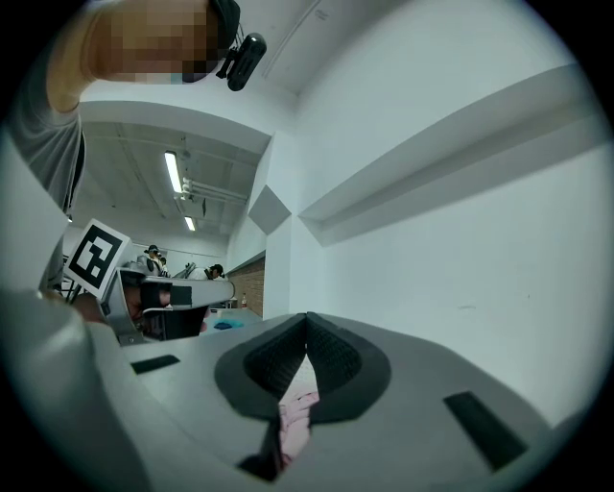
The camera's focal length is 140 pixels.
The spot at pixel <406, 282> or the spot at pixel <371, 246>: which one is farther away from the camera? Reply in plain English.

The spot at pixel <371, 246>.

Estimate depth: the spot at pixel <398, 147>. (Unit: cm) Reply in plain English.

I'd estimate 32.1 cm.

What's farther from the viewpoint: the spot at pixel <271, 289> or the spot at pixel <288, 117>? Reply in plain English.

The spot at pixel <288, 117>, it's more distant.

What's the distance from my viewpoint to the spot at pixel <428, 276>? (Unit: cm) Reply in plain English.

The spot at pixel <428, 276> sits about 34.7 cm away.

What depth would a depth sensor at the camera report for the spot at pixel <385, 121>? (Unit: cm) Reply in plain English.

Depth: 34.5 cm.

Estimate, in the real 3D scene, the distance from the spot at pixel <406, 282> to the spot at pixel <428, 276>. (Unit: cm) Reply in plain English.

Just about 7.2 cm.

